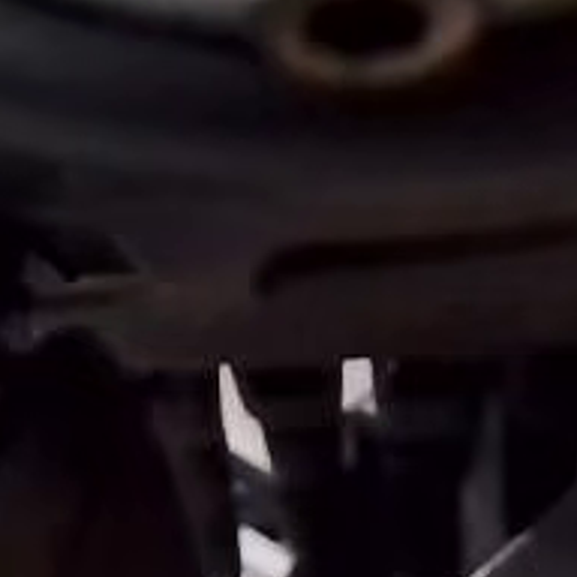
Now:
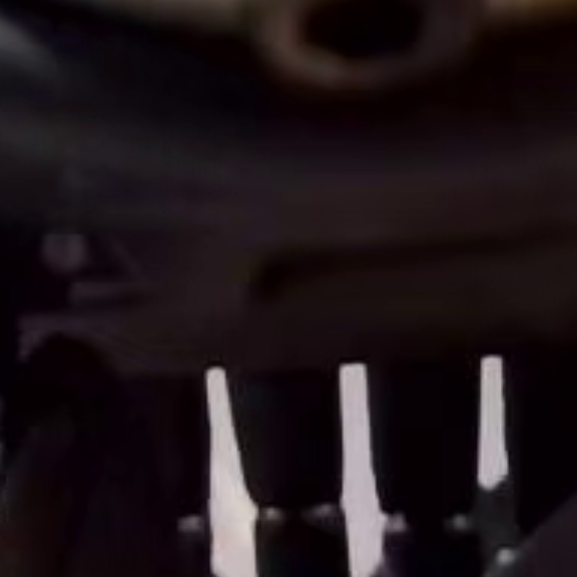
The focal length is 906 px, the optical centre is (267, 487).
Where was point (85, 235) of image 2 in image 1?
on the gripper
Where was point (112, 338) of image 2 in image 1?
on the gripper
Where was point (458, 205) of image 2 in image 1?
on the gripper
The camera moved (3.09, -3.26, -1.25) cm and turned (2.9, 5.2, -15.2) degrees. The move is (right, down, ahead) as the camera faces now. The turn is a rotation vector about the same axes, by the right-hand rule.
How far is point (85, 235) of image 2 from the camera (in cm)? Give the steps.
Match in image 1: it moves with the camera, so can't triangulate
Depth ≈ 6.7 cm
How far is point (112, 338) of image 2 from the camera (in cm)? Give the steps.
Match in image 1: it moves with the camera, so can't triangulate
Depth ≈ 7.9 cm
